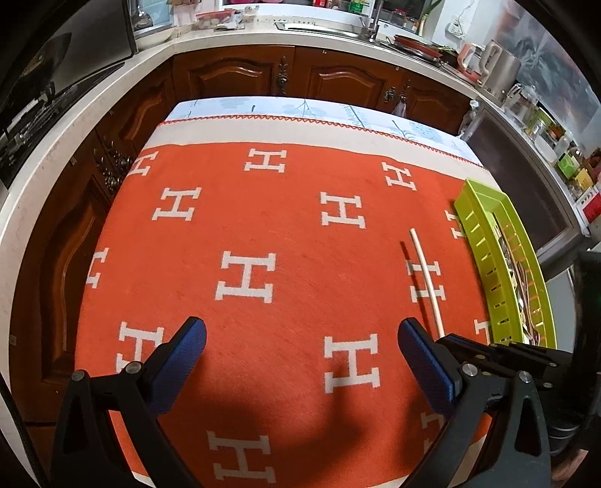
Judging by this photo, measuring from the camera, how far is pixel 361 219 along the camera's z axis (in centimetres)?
23.1

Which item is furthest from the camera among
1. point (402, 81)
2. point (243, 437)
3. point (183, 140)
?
point (402, 81)

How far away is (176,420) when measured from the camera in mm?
122

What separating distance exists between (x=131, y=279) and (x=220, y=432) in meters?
0.15

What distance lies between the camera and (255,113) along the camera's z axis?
12.51 inches

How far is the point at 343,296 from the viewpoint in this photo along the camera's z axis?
0.19 metres

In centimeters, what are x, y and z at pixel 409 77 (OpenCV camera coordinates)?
(36.5, -58.5, 52.8)

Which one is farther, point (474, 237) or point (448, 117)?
point (448, 117)

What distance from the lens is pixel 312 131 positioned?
0.974 feet

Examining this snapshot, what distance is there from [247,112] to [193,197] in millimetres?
203

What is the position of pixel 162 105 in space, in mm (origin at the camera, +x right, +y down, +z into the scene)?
(-369, -403, 443)

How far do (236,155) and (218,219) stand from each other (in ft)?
0.32

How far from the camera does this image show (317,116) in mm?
330

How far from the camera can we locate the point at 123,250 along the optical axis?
0.585 feet

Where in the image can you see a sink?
(319, 28)

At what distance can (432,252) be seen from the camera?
0.739 ft

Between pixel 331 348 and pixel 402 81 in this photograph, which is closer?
pixel 331 348

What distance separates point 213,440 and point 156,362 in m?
0.11
